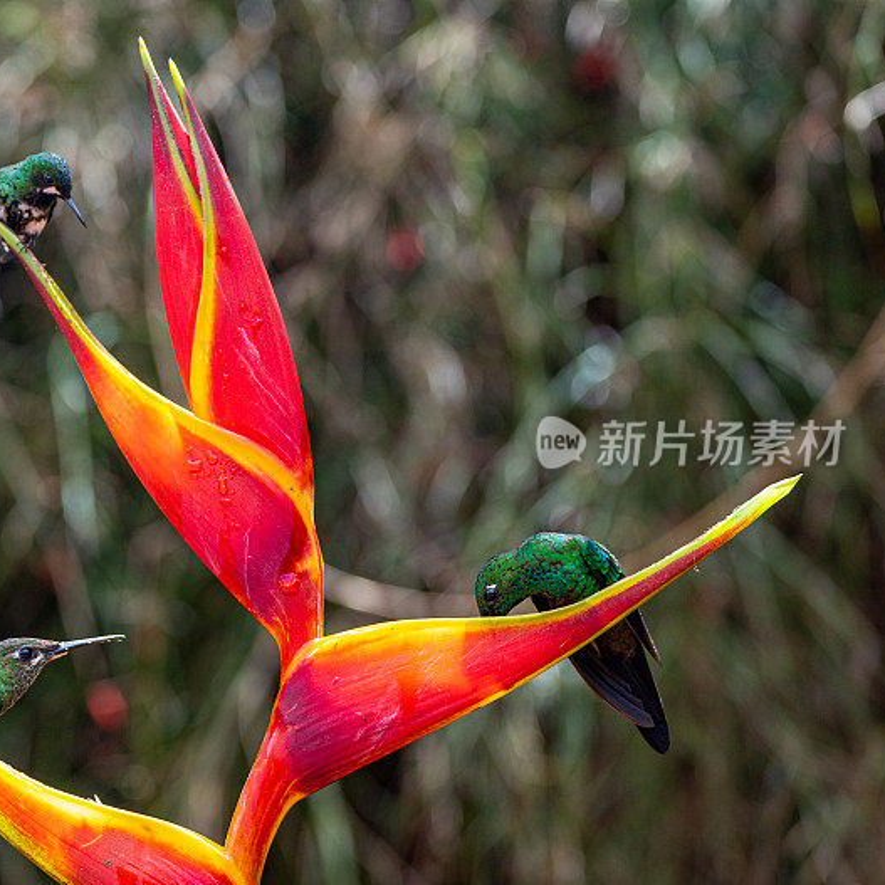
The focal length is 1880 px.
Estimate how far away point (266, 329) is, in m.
0.621
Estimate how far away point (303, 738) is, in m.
0.600
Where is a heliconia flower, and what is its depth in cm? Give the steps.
Position in the image: (225, 385)
Edges: (140, 47), (286, 662)
Apparent span = sqrt((286 - 140)**2 + (662 - 47)**2) = 632 px
Physical span ~ 20.7 cm
Distance from the camera = focal length * physical span / apparent span = 1880 * 20.7 / 632 = 61.6 cm
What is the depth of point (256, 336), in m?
0.619
